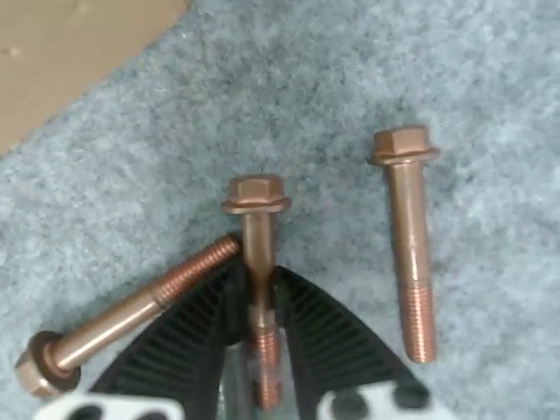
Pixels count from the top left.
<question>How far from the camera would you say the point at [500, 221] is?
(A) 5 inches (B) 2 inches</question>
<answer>(A)</answer>
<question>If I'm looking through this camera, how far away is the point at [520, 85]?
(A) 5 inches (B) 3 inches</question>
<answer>(A)</answer>
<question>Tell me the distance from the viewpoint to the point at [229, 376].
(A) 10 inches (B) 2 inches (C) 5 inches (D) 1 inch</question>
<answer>(C)</answer>
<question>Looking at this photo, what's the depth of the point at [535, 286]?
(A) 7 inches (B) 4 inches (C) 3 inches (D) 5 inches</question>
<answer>(D)</answer>
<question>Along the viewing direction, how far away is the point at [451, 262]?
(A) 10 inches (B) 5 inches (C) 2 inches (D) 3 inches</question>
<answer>(B)</answer>
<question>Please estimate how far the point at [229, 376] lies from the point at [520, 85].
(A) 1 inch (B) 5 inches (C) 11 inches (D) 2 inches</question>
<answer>(B)</answer>
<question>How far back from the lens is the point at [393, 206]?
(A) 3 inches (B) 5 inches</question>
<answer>(B)</answer>
